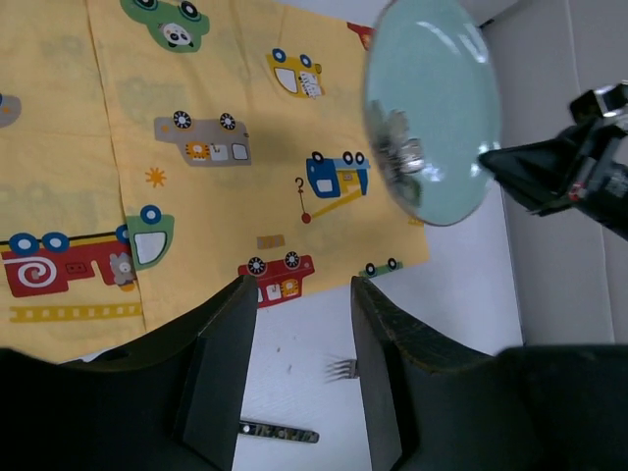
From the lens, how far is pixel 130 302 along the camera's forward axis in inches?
13.40

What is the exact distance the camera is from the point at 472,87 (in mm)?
362

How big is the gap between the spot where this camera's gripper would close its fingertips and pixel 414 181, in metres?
0.203

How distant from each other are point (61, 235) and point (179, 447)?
12.13 inches

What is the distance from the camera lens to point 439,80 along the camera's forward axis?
0.334 metres

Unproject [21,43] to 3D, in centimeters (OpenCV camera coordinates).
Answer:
(-24.0, -16.0, 30.9)

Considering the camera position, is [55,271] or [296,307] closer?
[55,271]

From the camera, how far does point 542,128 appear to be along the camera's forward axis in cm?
76.5

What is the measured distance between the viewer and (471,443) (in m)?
0.044

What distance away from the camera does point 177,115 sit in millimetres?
382

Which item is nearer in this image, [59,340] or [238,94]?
[59,340]

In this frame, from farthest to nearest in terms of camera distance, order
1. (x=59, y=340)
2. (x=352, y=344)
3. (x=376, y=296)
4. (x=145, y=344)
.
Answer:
(x=352, y=344) → (x=59, y=340) → (x=376, y=296) → (x=145, y=344)

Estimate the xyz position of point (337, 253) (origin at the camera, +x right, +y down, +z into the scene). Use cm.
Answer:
(2.6, 1.6, 49.5)

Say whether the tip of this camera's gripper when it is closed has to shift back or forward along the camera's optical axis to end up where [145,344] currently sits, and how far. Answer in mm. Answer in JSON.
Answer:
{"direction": "back", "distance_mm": 69}

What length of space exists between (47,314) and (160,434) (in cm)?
30.7

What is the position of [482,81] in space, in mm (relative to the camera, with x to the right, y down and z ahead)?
(160, -154, 369)

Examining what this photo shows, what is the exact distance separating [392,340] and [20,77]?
373 millimetres

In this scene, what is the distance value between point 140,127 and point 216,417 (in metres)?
0.337

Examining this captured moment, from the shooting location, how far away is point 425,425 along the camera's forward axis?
0.192 ft

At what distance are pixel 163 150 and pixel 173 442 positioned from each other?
349 millimetres

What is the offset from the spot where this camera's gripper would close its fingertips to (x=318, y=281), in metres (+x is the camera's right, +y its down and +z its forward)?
(0.008, 0.033, 0.323)

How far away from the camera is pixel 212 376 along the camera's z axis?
8.9 cm

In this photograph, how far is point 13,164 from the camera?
29.9 centimetres

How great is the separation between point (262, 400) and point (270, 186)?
0.236 m

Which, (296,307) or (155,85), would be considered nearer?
(155,85)

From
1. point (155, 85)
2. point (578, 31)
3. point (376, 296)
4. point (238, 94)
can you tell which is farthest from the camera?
point (578, 31)

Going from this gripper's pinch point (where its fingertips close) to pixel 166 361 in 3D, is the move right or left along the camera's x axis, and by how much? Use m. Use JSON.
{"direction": "left", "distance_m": 0.021}
